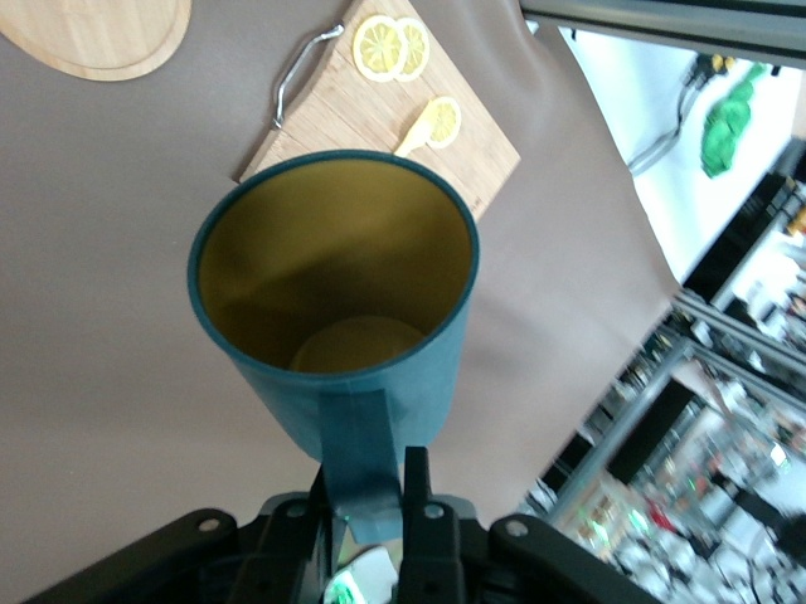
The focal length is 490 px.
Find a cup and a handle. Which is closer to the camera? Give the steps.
Cup: pixel (334, 264), depth ~ 18.5 cm
Handle: pixel (359, 459), depth ~ 11.2 cm
Compare the depths: 11.2 < 18.5
Answer: handle
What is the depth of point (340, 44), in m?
0.46
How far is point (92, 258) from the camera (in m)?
0.43
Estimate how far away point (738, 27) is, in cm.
40.5
